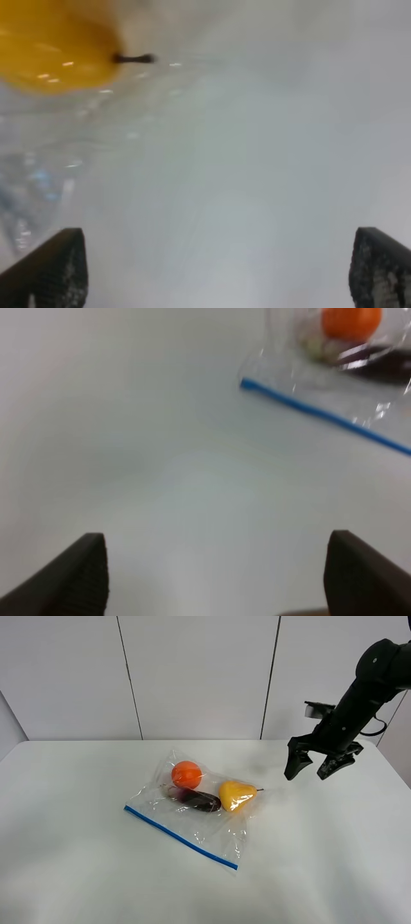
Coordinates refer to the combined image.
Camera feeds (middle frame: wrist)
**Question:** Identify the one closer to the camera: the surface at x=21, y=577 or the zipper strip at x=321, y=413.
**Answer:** The surface at x=21, y=577, I think.

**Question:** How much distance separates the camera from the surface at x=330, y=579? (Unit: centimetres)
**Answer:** The camera is 12.0 centimetres from the surface at x=330, y=579.

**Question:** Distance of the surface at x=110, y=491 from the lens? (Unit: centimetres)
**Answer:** Maybe 40.9 centimetres.

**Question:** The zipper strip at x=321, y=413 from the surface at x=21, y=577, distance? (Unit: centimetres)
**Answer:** Looks like 35.8 centimetres.

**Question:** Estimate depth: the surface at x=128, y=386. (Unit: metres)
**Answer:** About 0.445 metres.

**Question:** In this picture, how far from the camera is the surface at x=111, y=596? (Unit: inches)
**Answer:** 14.9 inches or so.

